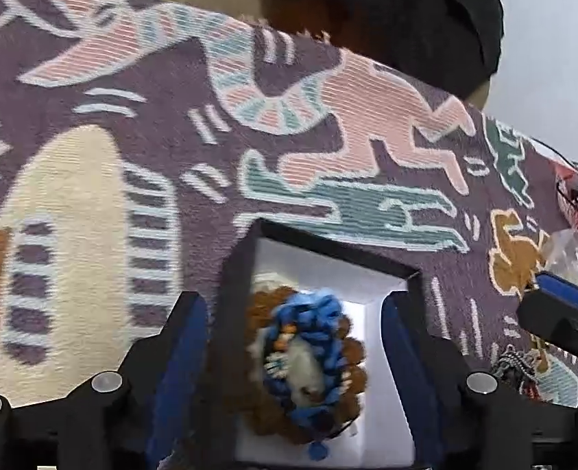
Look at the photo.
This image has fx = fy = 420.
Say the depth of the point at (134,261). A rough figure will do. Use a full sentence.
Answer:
From the viewpoint of this photo, the point at (134,261) is 22 cm away.
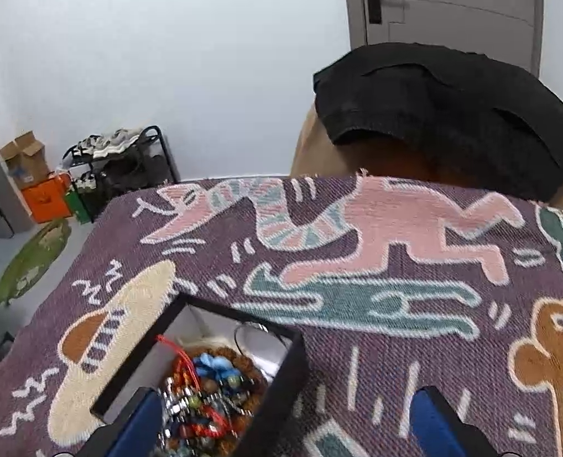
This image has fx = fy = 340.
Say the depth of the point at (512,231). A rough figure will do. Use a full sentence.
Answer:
From the viewpoint of this photo, the point at (512,231) is 32 cm away.
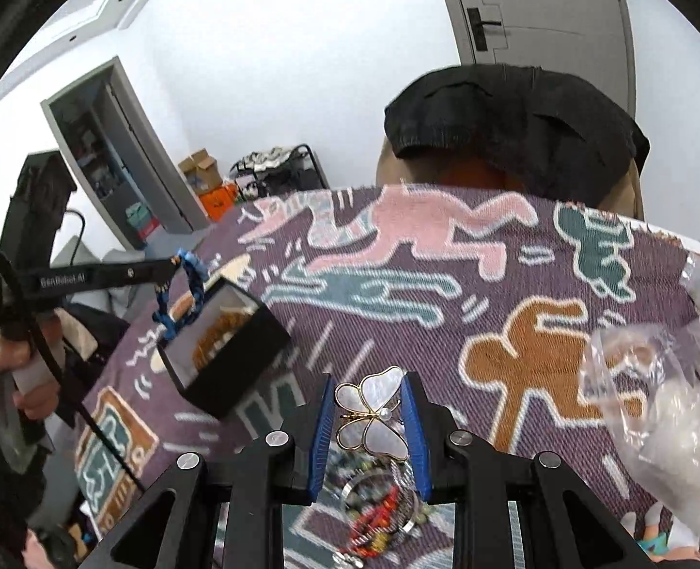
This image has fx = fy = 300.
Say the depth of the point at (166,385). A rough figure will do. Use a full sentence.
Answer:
From the viewpoint of this photo, the point at (166,385) is 31 cm away.
